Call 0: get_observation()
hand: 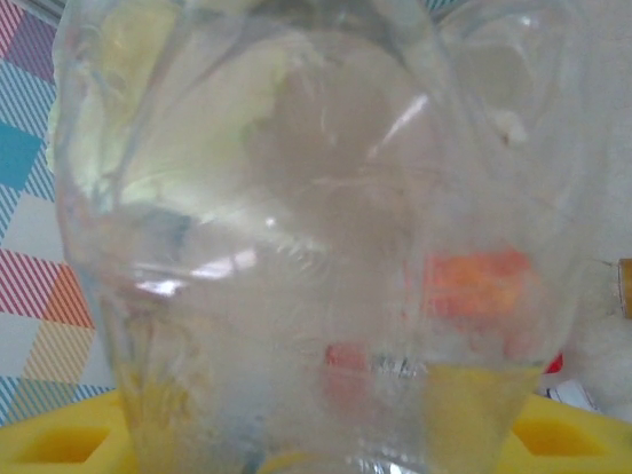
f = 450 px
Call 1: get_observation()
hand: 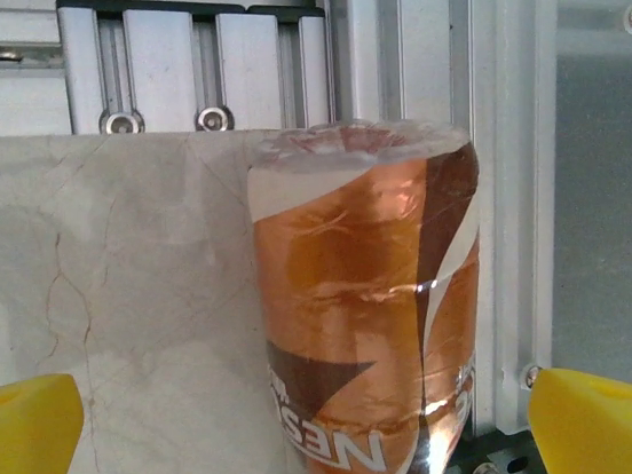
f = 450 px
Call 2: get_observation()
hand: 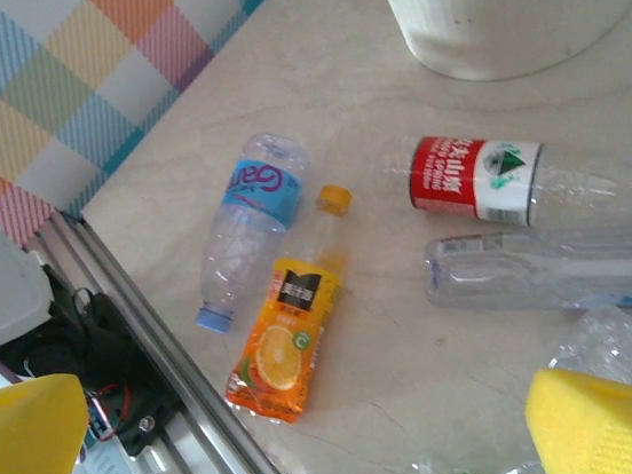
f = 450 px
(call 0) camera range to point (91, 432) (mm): 69
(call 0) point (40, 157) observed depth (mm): 665
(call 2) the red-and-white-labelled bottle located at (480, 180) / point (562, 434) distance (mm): 274
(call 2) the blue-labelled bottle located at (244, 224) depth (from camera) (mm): 417
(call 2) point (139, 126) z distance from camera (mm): 699
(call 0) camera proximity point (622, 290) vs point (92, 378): point (622, 290)
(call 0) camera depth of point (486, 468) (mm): 65
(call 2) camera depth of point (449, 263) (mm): 330
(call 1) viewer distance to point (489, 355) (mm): 191
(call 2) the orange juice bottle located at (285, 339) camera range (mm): 352
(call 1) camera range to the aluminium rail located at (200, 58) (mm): 147
